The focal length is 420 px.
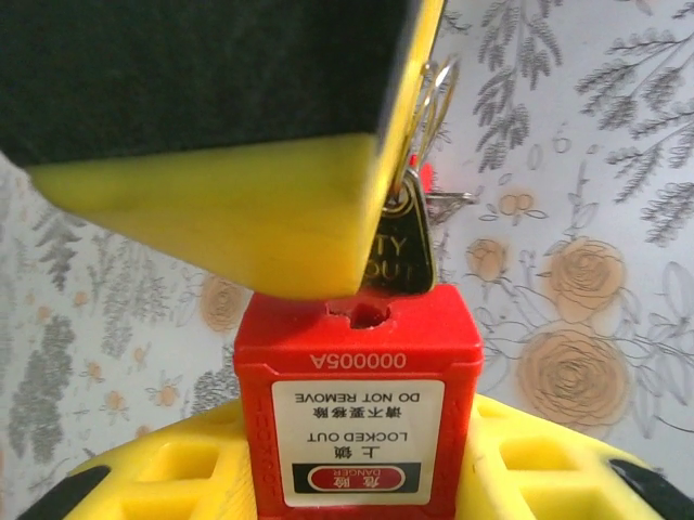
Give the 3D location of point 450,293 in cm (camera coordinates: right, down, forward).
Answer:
(1.7, 0.6, 7.4)

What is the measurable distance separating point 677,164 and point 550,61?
0.068 m

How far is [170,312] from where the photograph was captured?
0.286 m

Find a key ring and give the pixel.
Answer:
(436, 98)

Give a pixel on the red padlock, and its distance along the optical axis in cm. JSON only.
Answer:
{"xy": [357, 434], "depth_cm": 6.7}

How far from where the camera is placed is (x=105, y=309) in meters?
0.325

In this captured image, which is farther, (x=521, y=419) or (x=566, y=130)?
(x=566, y=130)

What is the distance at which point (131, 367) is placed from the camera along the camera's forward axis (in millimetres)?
300

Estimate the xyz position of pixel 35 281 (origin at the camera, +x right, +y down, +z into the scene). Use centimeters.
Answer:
(-29.1, 1.9, 38.5)

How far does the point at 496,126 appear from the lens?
0.193 m

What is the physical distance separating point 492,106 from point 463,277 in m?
0.081

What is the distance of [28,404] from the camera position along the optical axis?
0.363m

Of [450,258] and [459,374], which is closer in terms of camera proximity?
[459,374]

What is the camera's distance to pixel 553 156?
0.179 meters

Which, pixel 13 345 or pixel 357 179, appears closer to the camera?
pixel 357 179

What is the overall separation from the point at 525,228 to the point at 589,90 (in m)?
0.063

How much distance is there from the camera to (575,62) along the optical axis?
179 millimetres

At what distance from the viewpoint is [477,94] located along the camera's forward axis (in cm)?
19.9

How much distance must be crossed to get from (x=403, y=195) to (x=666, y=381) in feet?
0.474
